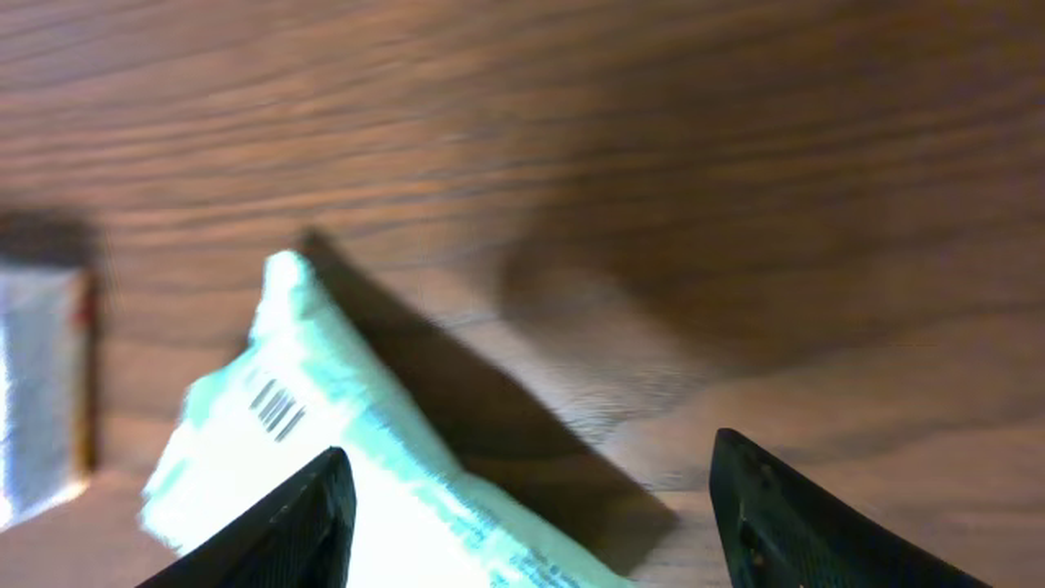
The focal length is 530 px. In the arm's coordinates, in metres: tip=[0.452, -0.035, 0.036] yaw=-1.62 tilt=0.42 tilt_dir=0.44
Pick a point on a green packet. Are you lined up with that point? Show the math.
Green packet: at (306, 394)
Where the gripper would land: (553, 415)
Offset right in the picture ≈ -0.055 m
Offset up in the picture ≈ 0.008 m
Picture right, in the arm's axes = (cos(yaw), sin(yaw)) = (cos(-1.62), sin(-1.62)) = (-0.049, -0.999)
Picture up, in the arm's axes = (-sin(yaw), cos(yaw)) = (0.999, -0.049)
Move = offset right × picture right + offset up × picture up = -0.055 × (-0.049, -0.999) + 0.008 × (0.999, -0.049) = (0.011, 0.055) m
Target = tip + move = (0.452, -0.035) + (0.011, 0.055) = (0.463, 0.020) m
Distance to move = √(0.011² + 0.055²) = 0.056 m
Lined up (within 0.02 m)? 0.056 ≥ 0.02, so no
